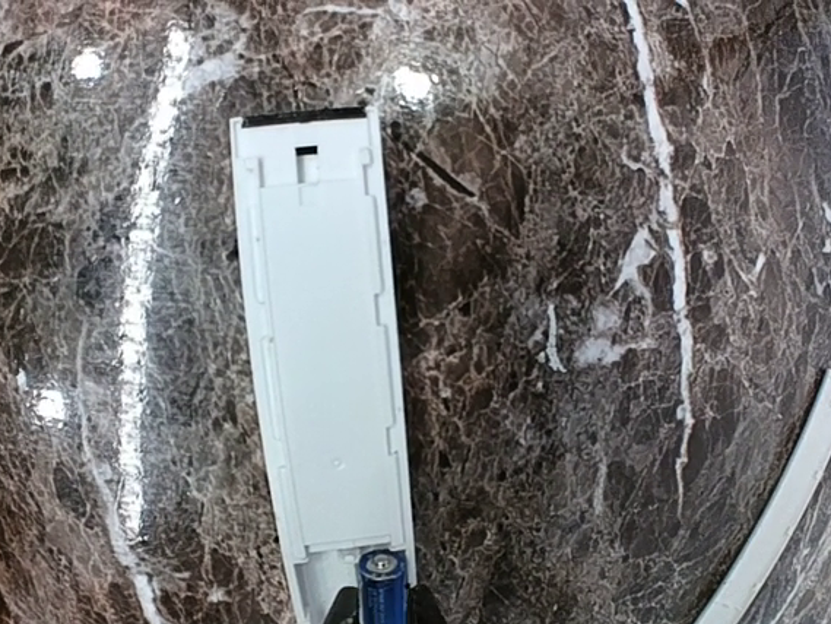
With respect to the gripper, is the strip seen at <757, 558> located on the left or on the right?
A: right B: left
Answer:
A
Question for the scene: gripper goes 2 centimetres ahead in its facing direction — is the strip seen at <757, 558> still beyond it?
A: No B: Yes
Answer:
B
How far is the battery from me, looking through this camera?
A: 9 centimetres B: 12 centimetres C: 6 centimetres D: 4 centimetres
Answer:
A
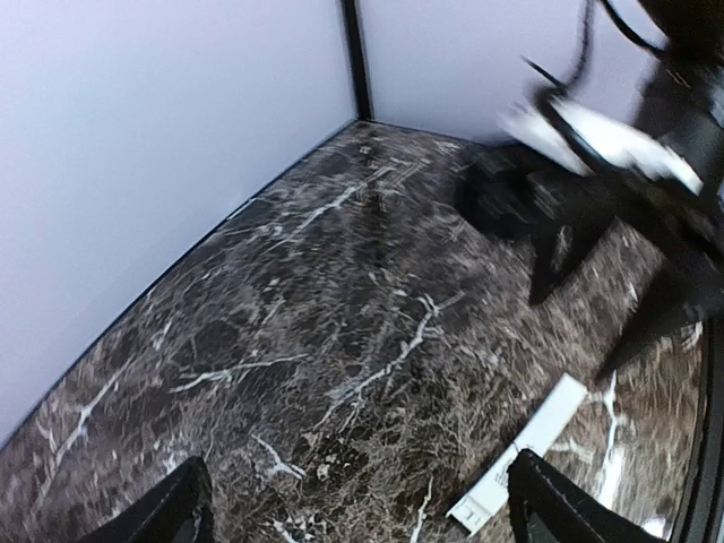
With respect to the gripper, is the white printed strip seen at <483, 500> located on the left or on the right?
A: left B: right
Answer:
B
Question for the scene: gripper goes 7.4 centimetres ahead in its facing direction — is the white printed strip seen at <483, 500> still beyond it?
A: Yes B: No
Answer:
A
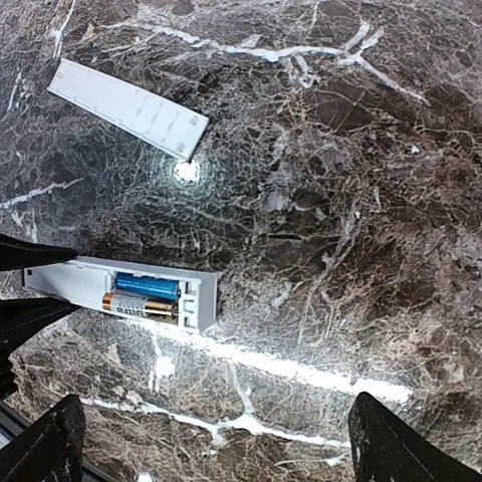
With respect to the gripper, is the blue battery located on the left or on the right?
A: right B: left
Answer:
B
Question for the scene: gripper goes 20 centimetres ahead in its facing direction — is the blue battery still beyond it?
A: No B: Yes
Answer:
A
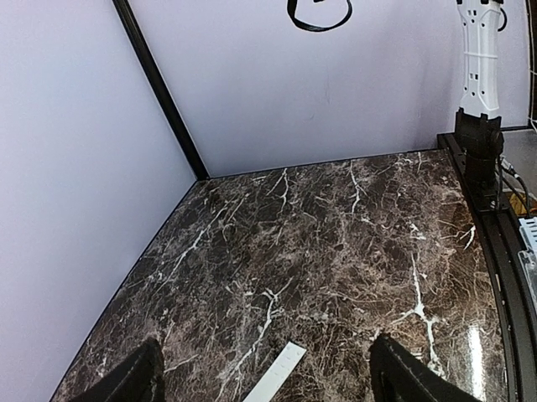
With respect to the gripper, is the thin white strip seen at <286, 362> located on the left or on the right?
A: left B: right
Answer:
B
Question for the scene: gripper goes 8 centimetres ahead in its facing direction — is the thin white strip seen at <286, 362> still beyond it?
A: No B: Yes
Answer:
B
